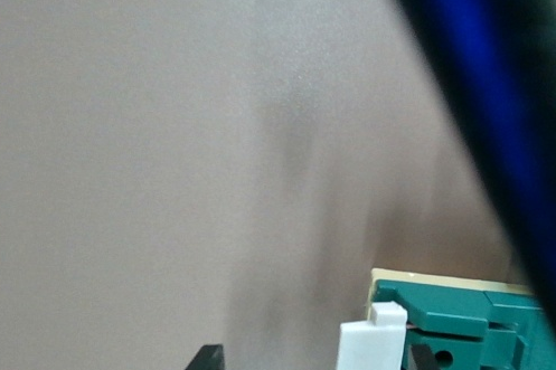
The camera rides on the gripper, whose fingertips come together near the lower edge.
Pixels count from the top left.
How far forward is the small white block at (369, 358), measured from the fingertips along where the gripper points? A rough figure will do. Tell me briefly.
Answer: Roughly 13 mm.
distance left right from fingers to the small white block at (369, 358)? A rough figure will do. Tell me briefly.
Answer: Approximately 22 mm right.
